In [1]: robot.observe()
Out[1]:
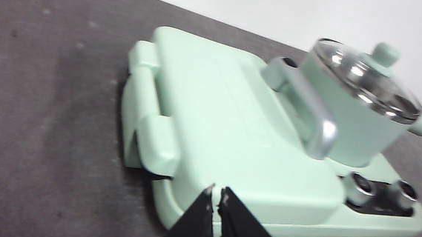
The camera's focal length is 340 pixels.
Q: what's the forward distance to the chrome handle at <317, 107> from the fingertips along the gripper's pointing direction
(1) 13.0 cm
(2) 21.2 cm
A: 2
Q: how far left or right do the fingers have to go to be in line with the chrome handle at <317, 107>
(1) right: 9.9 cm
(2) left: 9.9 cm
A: 1
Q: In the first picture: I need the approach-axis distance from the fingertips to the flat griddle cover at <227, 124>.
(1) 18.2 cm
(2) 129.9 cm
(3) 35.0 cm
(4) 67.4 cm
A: 1
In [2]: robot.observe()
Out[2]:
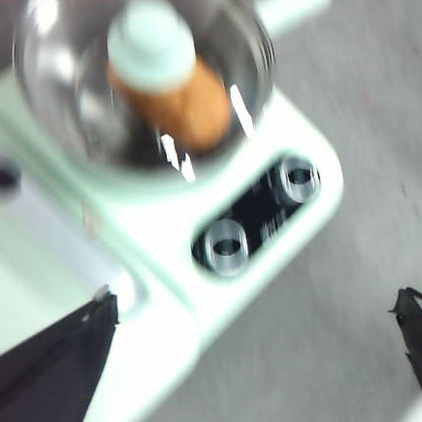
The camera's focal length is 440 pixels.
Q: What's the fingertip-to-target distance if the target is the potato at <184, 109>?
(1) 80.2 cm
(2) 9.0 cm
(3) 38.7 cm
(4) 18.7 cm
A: 4
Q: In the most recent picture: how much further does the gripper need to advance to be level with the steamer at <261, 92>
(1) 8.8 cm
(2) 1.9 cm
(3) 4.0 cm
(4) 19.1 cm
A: 4
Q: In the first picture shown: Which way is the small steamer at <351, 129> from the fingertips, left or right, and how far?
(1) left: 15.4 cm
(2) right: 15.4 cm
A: 2
